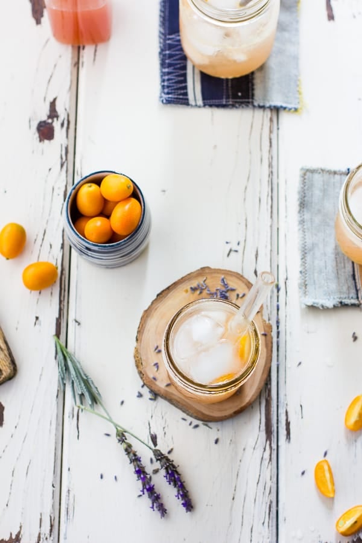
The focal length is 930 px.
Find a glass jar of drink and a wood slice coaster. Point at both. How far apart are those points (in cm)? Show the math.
Glass jar of drink: pixel (209, 351), depth ≈ 70.0 cm
Wood slice coaster: pixel (156, 338), depth ≈ 73.9 cm
Offset across the image ≈ 4.1 cm
Depth offset = 73.9 - 70.0 = 3.9 cm
Total distance = √(offset across the image² + depth offset²) = √(4.1² + 3.9²) = 5.7 cm
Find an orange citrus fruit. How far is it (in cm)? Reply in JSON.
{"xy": [126, 216], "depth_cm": 70.9}
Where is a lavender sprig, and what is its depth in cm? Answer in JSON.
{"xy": [95, 399], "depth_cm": 74.4}
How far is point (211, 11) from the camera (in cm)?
72.4
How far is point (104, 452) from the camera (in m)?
0.739
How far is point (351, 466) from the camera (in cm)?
74.2
